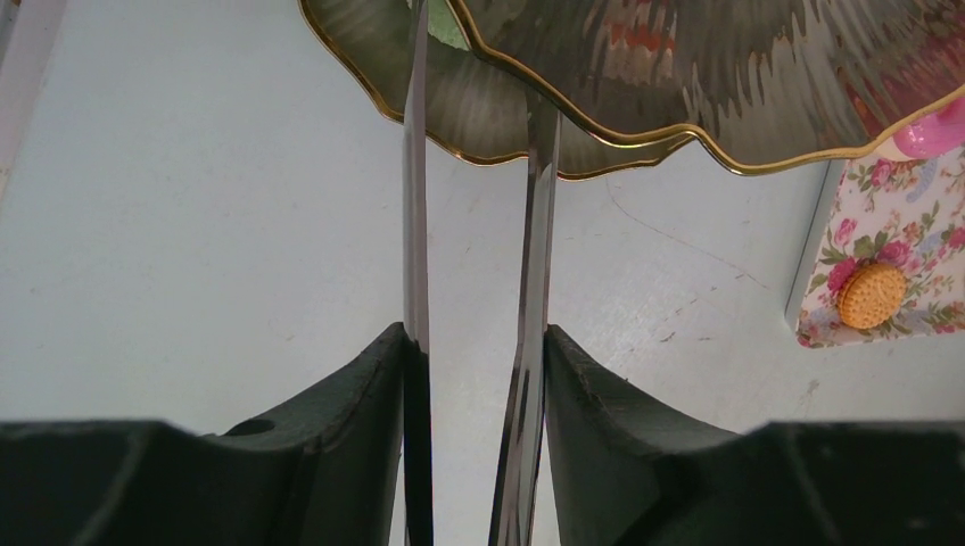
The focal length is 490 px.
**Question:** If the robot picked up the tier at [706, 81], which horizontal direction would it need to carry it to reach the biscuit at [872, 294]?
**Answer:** right

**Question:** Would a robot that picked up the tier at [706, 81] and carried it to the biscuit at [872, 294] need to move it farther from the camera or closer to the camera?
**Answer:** farther

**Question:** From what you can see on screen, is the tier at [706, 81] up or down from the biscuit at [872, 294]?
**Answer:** up

